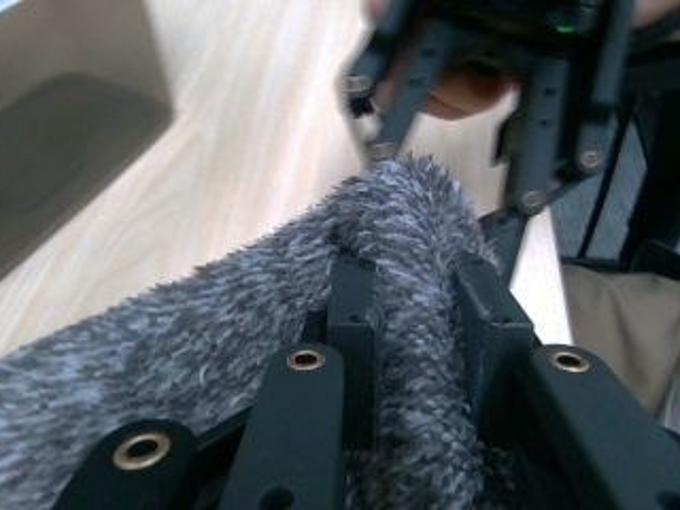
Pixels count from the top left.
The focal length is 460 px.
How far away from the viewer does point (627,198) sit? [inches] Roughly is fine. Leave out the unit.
44

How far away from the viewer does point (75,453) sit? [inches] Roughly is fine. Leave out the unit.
3

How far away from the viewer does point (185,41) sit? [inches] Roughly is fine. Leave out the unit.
16

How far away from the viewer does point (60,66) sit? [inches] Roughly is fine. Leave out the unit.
10

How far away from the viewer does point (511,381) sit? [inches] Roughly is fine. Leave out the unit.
3

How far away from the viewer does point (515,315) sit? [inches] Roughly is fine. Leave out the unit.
3

